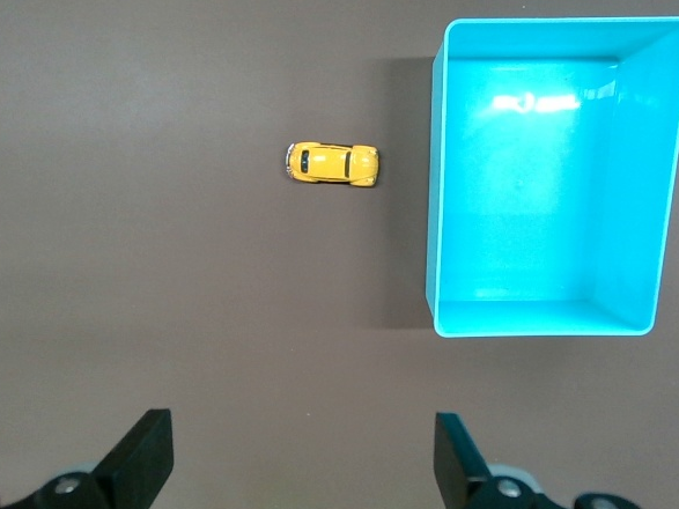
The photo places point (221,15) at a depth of 53 cm.
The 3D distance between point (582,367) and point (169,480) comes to 61 cm.
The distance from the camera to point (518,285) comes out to 59 cm.
